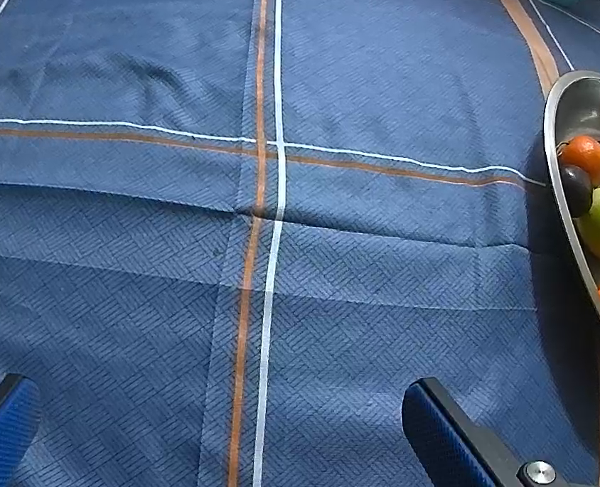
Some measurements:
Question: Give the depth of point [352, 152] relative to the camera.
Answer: Estimated at 0.216 metres.

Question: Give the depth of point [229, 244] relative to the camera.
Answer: Estimated at 0.186 metres.

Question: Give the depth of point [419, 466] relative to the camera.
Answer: Estimated at 0.164 metres.

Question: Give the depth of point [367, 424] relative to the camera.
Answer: Estimated at 0.167 metres.

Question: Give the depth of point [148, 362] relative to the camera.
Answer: Estimated at 0.161 metres.

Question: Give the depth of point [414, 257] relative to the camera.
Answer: Estimated at 0.200 metres.

